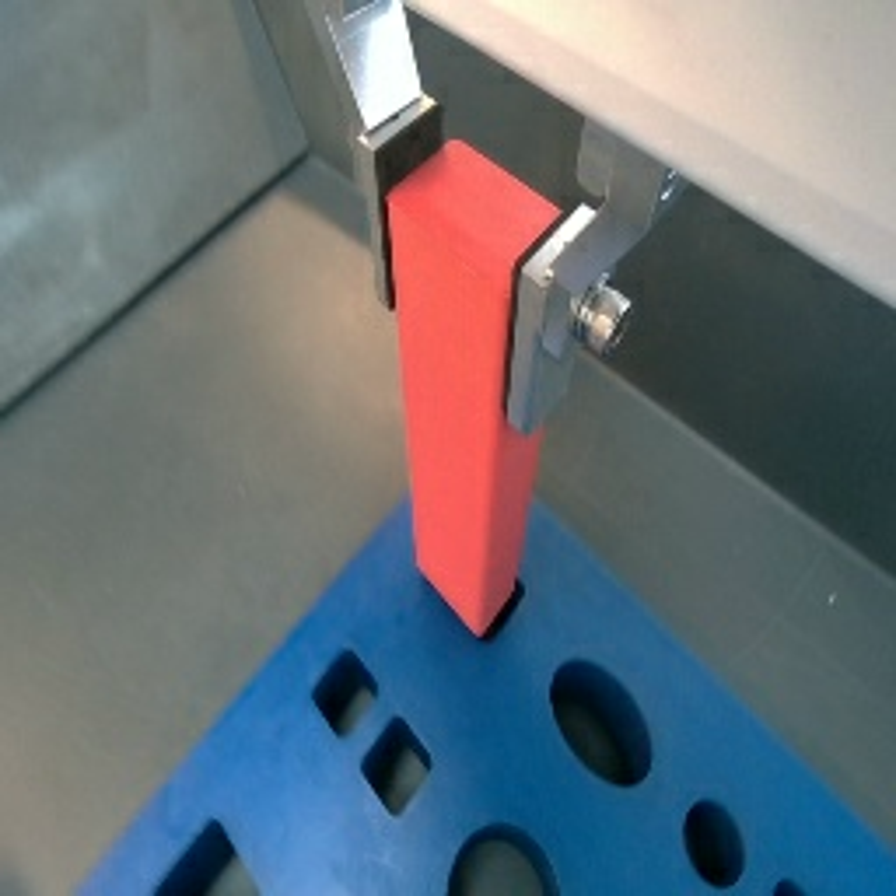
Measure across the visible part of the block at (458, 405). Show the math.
Real size ≈ 14.0 cm
Edge pixels: (444, 597), (477, 154)
Size in pixels = √((477 − 444)² + (597 − 154)²) = 444 px
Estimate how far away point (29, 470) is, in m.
0.35
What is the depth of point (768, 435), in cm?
30.7
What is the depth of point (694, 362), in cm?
31.8
